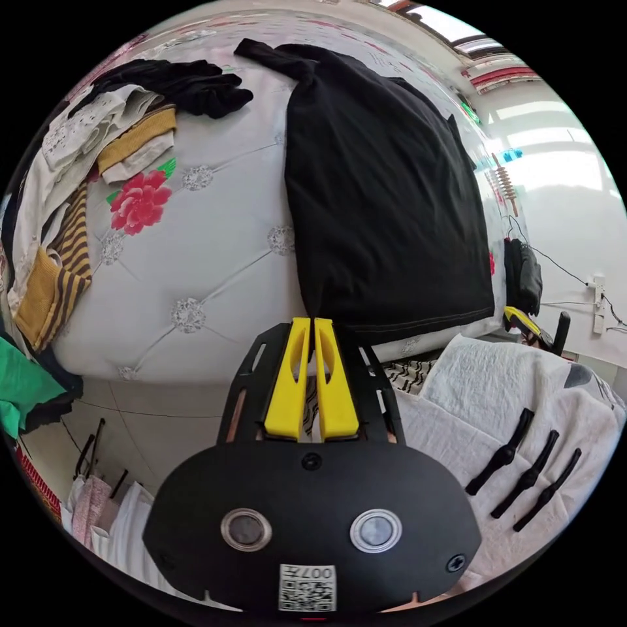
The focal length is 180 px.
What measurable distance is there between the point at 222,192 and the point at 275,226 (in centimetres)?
6.9

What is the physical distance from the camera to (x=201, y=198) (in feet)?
0.45

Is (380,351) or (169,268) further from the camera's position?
(380,351)

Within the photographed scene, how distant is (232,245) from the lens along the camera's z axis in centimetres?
15.6

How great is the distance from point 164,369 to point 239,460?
0.17 meters

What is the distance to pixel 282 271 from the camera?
6.92 inches

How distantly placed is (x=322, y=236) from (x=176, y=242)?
0.15 meters

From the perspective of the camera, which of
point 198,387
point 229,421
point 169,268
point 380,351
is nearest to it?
point 229,421

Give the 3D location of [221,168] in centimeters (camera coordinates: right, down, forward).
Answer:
(-10.1, -15.9, 13.9)

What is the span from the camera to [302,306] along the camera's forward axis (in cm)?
19.2

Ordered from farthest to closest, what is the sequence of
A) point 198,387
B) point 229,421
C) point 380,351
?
point 380,351
point 198,387
point 229,421

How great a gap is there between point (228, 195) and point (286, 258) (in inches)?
3.59

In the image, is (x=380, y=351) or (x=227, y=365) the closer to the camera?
(x=227, y=365)

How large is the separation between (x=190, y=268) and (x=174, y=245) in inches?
1.17

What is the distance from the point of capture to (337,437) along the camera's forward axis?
61 millimetres

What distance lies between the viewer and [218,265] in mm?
153

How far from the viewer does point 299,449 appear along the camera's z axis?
0.05 metres

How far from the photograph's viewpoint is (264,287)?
0.562 ft

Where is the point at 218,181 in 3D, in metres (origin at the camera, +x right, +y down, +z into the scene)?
(-0.101, -0.142, 0.141)

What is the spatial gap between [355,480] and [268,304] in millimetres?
158

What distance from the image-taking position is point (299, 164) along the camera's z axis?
0.536 feet

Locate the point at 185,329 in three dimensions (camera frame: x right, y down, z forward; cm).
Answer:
(-12.4, 0.9, 14.8)
